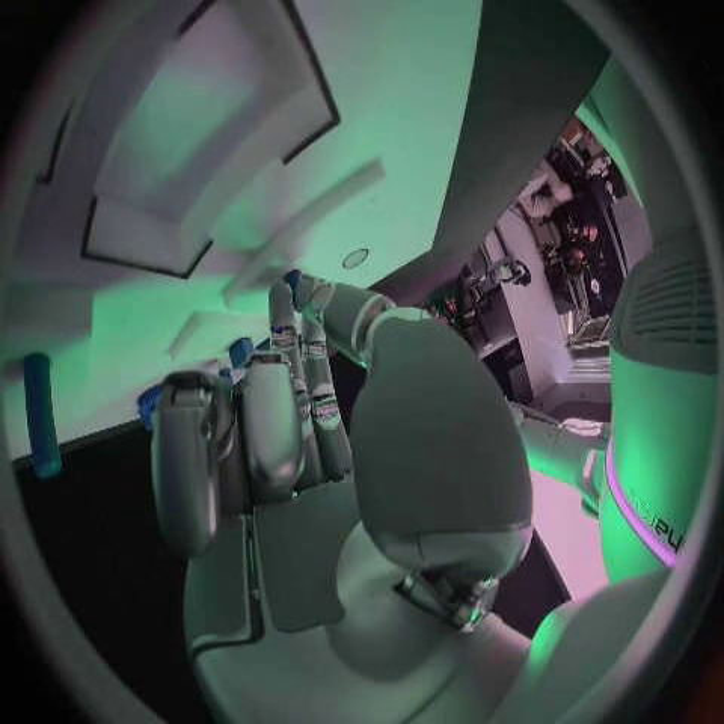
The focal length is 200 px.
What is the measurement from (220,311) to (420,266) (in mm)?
258

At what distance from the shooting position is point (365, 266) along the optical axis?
179 millimetres

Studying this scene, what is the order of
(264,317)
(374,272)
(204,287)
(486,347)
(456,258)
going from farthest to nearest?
(486,347)
(456,258)
(374,272)
(264,317)
(204,287)

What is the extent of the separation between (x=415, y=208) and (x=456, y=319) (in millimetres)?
542

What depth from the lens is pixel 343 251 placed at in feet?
0.44

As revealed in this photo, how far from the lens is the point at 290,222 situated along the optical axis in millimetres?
89

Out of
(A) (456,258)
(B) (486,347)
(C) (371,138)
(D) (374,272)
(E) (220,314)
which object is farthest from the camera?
(B) (486,347)

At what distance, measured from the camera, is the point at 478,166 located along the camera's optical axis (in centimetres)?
11.4

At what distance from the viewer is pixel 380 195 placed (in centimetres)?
10.1

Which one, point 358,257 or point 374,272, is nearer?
point 358,257

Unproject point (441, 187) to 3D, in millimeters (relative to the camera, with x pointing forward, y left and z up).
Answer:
(123, -61, 102)

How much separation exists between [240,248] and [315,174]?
0.05 metres

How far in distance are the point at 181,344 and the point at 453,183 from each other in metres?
0.23

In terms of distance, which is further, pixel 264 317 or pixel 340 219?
pixel 264 317

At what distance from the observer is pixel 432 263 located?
0.978 ft

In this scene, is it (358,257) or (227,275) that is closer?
(227,275)

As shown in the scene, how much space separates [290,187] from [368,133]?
0.04 m

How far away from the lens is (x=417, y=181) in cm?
10.6

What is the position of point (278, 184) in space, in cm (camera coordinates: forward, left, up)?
(6.6, 3.2, 5.6)

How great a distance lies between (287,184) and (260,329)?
4.92 inches

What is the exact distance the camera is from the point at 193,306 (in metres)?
0.10

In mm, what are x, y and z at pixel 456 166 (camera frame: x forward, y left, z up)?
(106, -67, 107)

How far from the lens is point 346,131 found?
0.197ft
